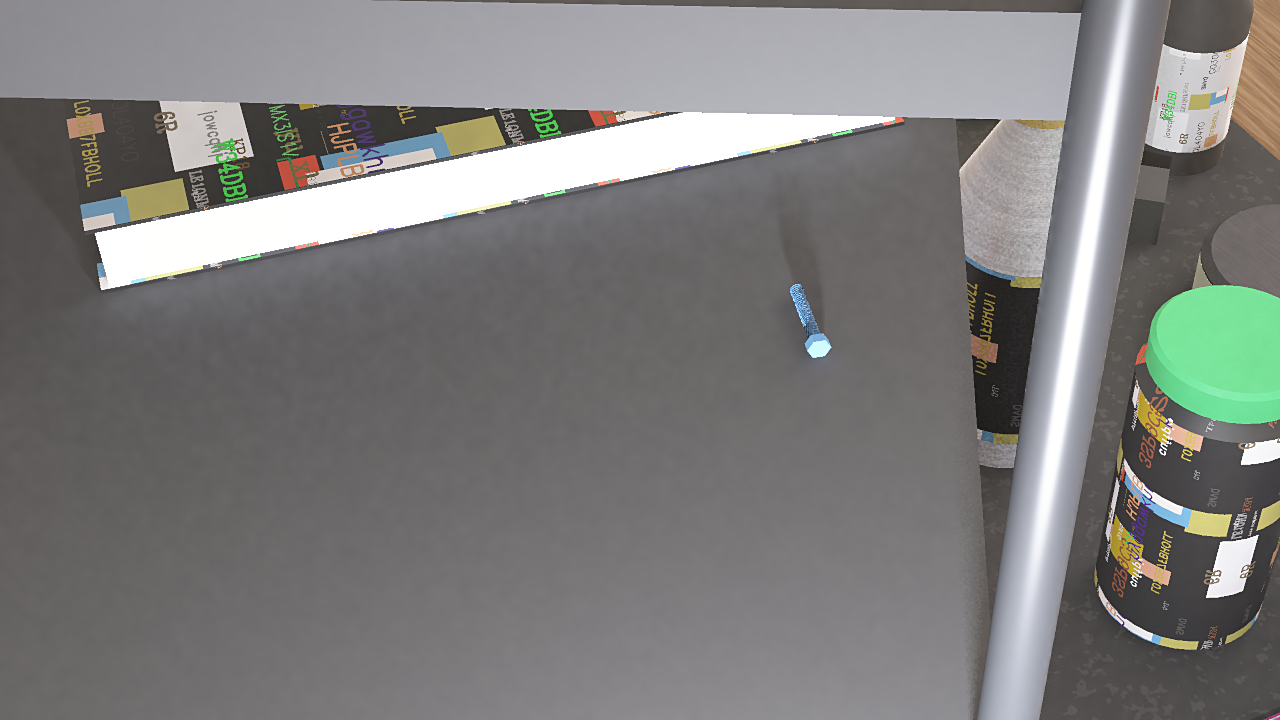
> Using depth, how far is the jar @ [1197, 473] from the bolt @ [809, 323]? Use a full sentence.
The estimated distance from the bolt @ [809, 323] to the jar @ [1197, 473] is 33.1 cm.
> Determine whether the bolt @ [809, 323] is positioned farther from the camera than the jar @ [1197, 473]. (Y/N)
N
> How far into the scene is the spot at [225, 377], counting from the camera? Use a full sentence.
From where the picture was taken, the spot at [225, 377] is about 43.7 cm away.
> In terms of depth, which comes first from the camera: the spot at [924, 57] or the spot at [1241, 382]? Use a full sentence.
Between the spot at [924, 57] and the spot at [1241, 382], the lens is nearest to the spot at [924, 57].
> what is distance of the spot at [1055, 695] to the camera
Use a full sentence.
In camera coordinates, the spot at [1055, 695] has a depth of 78.1 cm.
> Which is nearer in depth, the spot at [308, 89] or the spot at [1049, 617]? Use a full sentence.
In the comparison between the spot at [308, 89] and the spot at [1049, 617], the closer to the camera is the spot at [308, 89].
